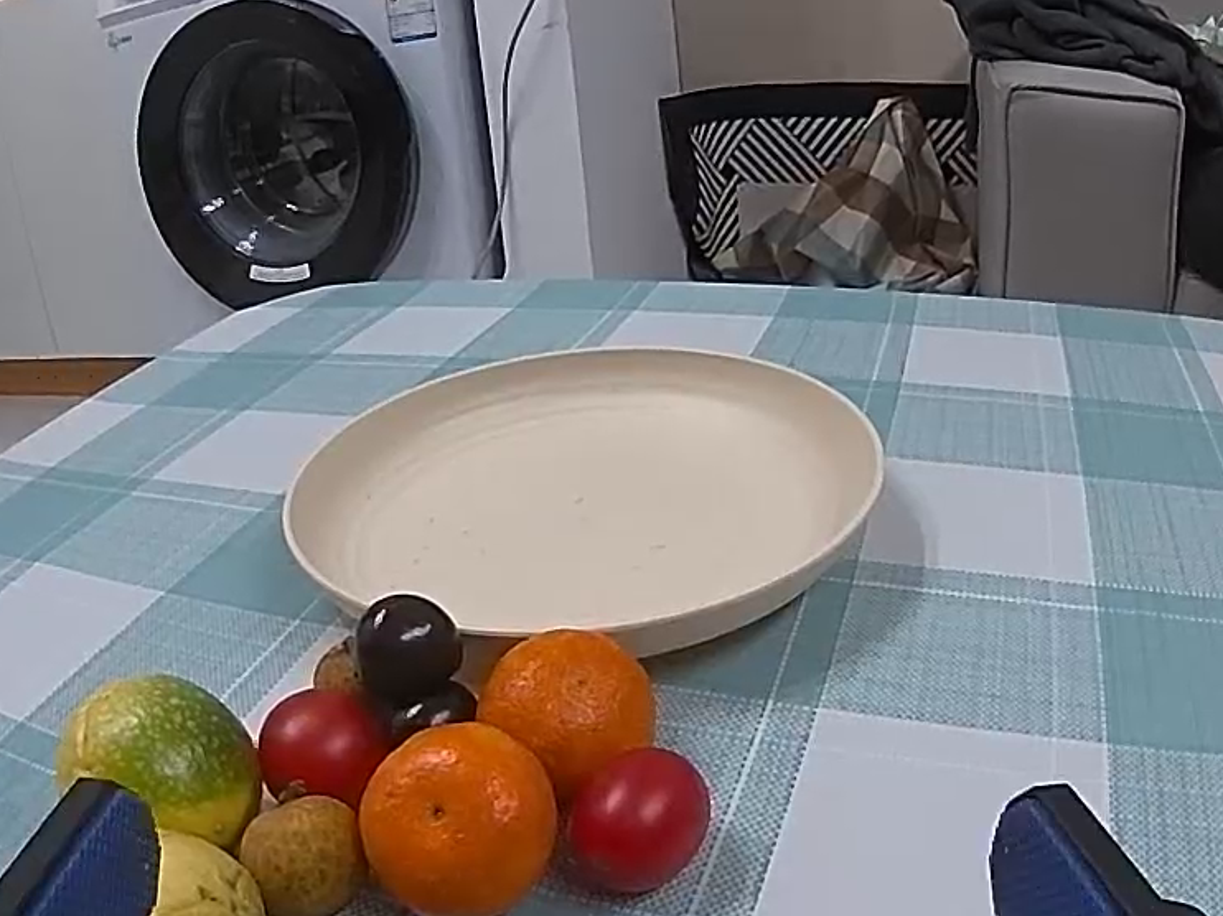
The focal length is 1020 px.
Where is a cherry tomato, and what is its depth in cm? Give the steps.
Position in the image: (641, 816)
Edge pixels: (581, 878), (693, 766)
Size in the image = √((693 - 581)² + (878 - 766)²) = 158 px
Real size ≈ 3.3 cm
Depth = focal length × real size / size in the image = 1020 × 3.3 / 158 = 21.3 cm
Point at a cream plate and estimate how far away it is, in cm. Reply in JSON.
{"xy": [651, 496], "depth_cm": 35.2}
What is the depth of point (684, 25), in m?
1.589
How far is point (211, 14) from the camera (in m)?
1.216
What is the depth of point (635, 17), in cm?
140.1
